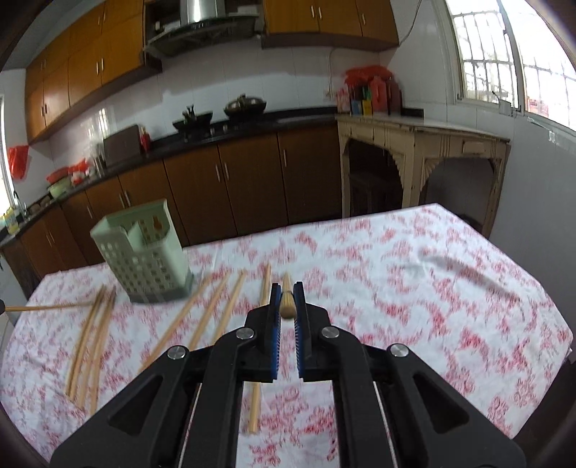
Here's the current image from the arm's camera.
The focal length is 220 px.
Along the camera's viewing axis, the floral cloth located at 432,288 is 0.9ft out.
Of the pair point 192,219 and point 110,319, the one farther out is point 192,219.
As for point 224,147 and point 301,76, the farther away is point 301,76.
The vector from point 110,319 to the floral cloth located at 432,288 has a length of 1.7ft.
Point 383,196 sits 3.7ft from the camera.
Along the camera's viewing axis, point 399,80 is 4.7ft out.
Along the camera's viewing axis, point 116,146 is 4.8ft out.
